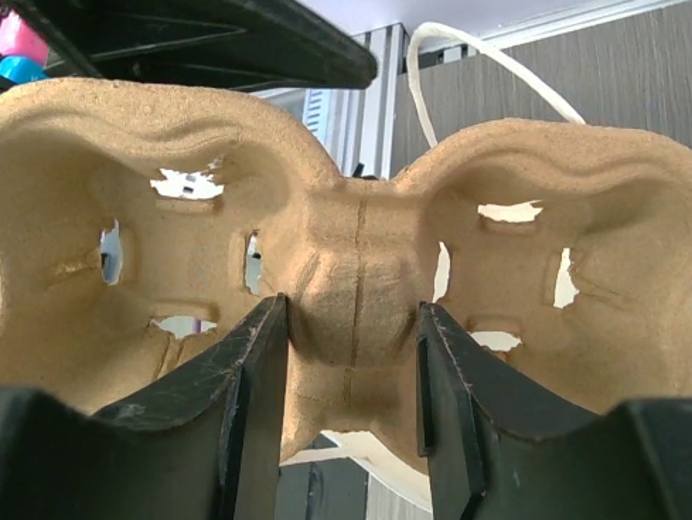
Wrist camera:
Prompt: The brown pulp carrier tray located at column 351, row 233 and point column 490, row 71: which of them is farther from the lens?
Response: point column 490, row 71

Prompt: Camera-to-point column 392, row 61 range in inches? No need to be exact. Number only.
Response: 26

Prompt: Is point column 481, row 216 located more distant from the camera compared to point column 538, row 111?
Response: nope

